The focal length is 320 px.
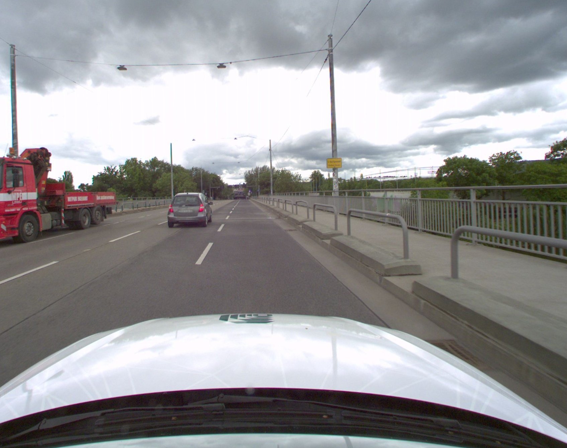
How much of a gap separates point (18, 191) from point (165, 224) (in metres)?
6.30

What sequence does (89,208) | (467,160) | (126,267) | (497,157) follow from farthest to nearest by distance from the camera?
(497,157), (467,160), (89,208), (126,267)

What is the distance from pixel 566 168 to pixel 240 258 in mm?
80367

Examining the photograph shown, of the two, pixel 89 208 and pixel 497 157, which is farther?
pixel 497 157

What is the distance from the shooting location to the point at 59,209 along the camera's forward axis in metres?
12.2

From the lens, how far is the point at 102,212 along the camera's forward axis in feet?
53.8

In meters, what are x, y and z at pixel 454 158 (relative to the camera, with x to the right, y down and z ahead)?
(35.67, -13.99, 73.19)

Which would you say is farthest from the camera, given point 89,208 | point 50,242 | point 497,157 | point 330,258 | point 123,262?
point 497,157

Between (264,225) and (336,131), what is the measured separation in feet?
28.1

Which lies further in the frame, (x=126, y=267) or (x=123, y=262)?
(x=123, y=262)

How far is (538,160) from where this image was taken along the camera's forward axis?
77341 mm

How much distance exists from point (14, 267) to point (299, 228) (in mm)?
9394

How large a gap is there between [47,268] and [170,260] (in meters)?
2.43

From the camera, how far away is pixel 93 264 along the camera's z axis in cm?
662

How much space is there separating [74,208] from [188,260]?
34.6 feet

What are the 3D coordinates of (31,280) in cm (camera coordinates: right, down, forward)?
(-446, 99, 530)

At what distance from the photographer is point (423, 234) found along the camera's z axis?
32.1ft

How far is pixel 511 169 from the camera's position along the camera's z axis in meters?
75.1

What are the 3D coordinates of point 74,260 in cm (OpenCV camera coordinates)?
(-478, 84, 690)

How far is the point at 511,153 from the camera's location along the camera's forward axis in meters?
72.9

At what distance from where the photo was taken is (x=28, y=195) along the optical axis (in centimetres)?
1038

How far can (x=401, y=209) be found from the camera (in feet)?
37.3

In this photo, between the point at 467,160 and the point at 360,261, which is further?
the point at 467,160
